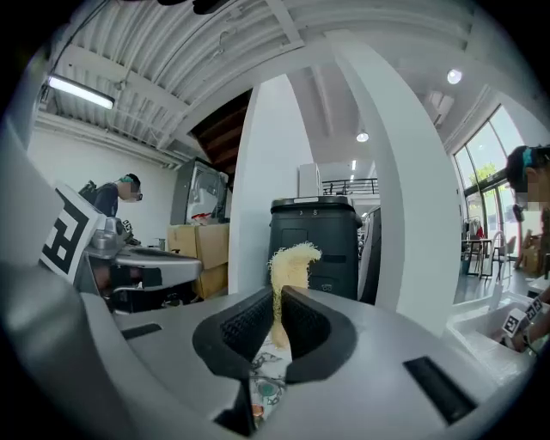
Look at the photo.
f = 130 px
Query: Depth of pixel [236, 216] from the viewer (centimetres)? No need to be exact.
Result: 81
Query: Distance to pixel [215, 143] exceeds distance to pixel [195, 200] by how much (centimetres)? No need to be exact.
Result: 65
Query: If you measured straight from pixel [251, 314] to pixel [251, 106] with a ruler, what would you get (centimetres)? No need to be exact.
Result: 125
